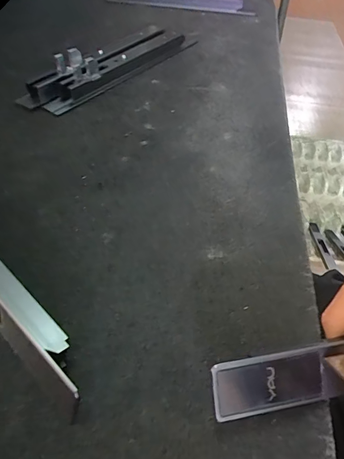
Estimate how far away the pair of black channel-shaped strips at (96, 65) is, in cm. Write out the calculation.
Edges: (18, 104), (162, 28)
Real size ≈ 17.0 cm
Size in pixels = √((162 - 18)² + (104 - 28)²) = 163 px
Focal length ≈ 350 px
Depth = focal length · real size / size in pixels = 350 · 17.0 / 163 = 36.5 cm
